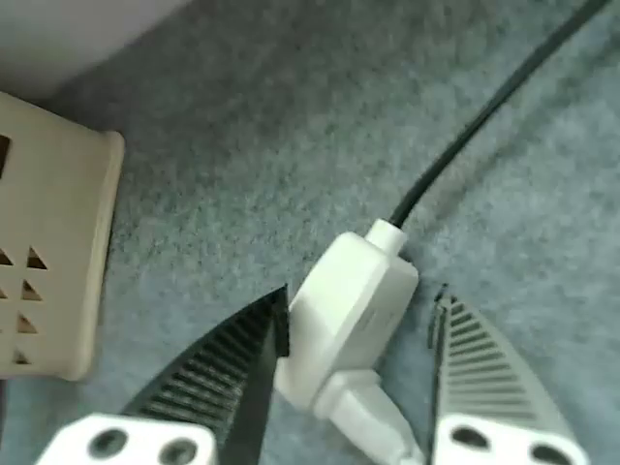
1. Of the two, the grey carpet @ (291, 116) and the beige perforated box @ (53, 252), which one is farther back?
the beige perforated box
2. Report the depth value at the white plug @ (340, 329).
4.6 inches
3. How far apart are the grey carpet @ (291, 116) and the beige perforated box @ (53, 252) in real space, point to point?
5.6 inches
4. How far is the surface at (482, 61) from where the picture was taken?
5.4 inches
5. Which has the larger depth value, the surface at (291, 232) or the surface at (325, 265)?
the surface at (291, 232)
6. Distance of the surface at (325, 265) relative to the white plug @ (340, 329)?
0.8 inches
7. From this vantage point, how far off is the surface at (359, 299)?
4.6 inches
